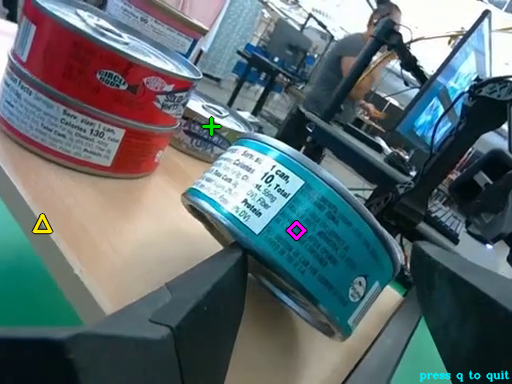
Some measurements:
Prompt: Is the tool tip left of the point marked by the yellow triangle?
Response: no

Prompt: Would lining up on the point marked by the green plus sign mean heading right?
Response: no

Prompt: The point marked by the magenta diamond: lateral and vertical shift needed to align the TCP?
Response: 1.1 cm left, 1.1 cm up

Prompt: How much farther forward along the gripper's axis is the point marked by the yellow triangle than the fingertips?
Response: about 2.2 cm

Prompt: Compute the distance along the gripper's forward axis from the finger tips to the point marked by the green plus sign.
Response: about 16.7 cm

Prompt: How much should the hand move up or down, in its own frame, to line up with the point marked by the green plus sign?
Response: 1.5 cm up

